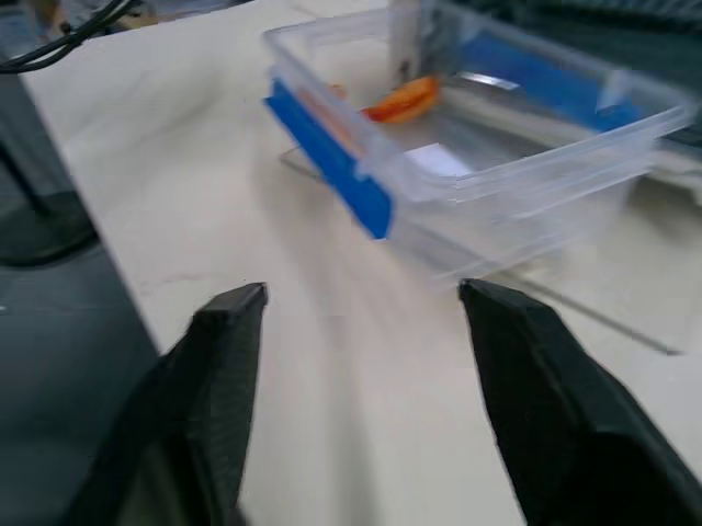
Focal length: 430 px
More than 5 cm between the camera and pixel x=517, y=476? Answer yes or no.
Yes.
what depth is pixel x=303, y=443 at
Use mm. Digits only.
188
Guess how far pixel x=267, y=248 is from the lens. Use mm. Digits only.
288
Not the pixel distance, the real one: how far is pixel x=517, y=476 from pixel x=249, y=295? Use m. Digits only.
0.060
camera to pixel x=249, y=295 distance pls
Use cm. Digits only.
9.0
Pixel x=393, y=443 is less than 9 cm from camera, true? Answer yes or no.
No.
